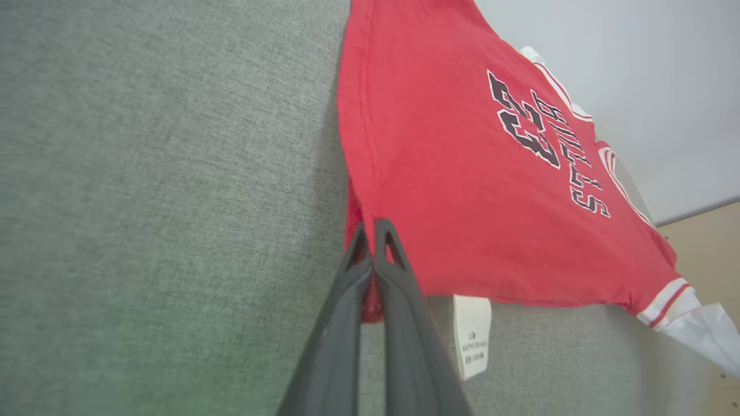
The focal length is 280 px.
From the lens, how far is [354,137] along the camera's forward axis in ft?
0.45

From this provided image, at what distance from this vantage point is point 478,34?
0.27 m

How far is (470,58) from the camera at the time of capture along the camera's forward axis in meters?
0.24

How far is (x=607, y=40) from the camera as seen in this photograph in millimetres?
508

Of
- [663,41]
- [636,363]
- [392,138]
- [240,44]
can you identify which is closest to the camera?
[240,44]

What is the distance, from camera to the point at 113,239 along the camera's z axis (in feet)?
0.28

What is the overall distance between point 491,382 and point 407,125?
0.16 meters

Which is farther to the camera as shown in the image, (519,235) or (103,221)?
(519,235)

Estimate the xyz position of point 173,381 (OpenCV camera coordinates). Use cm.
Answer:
(-6.4, 5.2, 8.6)

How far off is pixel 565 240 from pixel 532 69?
24.8 cm

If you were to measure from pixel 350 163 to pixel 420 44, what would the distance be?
14.0 centimetres

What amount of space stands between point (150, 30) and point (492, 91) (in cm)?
23.8

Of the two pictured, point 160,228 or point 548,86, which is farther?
point 548,86

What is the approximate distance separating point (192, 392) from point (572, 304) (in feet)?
0.81

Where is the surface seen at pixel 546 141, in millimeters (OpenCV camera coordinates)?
(168, -77, 266)

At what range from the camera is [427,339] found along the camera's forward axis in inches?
2.47

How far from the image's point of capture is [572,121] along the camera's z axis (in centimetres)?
35.1

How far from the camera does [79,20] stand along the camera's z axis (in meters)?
0.10

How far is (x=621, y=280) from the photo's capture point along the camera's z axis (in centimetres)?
24.1

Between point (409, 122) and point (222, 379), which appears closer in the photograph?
point (222, 379)

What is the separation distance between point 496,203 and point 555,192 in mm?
86

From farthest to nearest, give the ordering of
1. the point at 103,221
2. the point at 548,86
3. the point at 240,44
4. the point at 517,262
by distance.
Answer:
1. the point at 548,86
2. the point at 517,262
3. the point at 240,44
4. the point at 103,221

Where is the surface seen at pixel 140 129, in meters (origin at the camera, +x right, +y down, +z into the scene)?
(-0.084, -0.033, 0.098)
